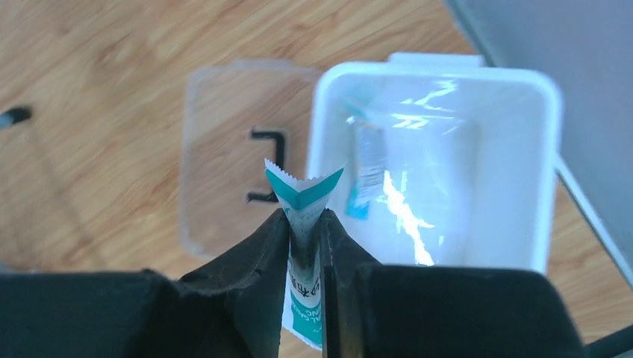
How far away from the viewer does the point at (392, 174) sit? -> Approximately 35 cm.
Let me know the depth of the point at (593, 26). -> Approximately 24 cm.
Find the distance between the point at (214, 93) and the camera. -> Approximately 38 cm.
Where along the depth axis is the point at (226, 162), counting from the camera? -> Approximately 38 cm.
